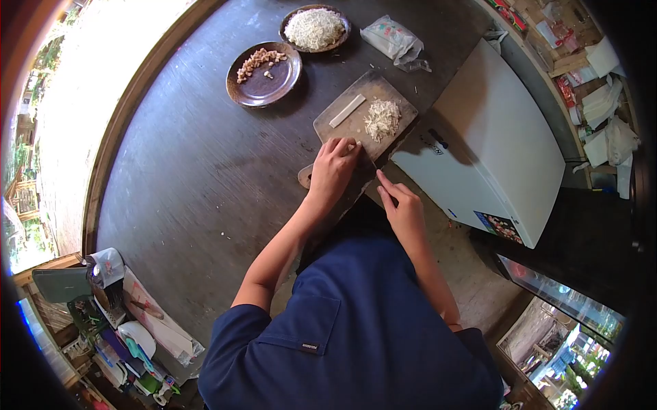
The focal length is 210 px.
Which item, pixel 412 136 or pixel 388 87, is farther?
pixel 412 136

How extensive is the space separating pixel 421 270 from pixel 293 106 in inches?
17.95

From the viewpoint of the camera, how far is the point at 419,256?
360 millimetres

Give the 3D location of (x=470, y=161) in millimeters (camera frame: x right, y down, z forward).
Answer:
(515, -130, 615)

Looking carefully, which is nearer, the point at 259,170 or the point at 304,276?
the point at 304,276

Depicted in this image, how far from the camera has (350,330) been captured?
22.4cm

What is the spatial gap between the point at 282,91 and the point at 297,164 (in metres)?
0.18

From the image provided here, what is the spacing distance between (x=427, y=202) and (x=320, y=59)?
52.02 inches

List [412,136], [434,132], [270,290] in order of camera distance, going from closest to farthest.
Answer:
[270,290], [434,132], [412,136]

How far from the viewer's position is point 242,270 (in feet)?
1.66

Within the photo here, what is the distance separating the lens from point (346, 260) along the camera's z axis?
0.39 meters

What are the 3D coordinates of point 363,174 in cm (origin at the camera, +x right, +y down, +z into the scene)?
(8.6, -5.3, 47.9)

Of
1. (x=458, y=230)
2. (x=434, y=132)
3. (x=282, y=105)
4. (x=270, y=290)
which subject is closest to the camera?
(x=270, y=290)

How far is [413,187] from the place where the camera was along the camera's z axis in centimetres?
145.4

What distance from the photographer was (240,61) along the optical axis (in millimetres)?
431

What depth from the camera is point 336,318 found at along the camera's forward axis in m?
0.25

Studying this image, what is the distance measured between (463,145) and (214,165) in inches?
29.54

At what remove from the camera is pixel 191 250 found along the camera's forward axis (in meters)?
0.50

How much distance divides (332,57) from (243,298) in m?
0.59

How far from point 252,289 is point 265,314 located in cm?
6.6

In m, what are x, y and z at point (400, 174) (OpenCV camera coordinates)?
(0.545, -0.167, 1.467)

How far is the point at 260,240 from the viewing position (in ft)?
1.62

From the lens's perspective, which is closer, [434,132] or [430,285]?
[430,285]
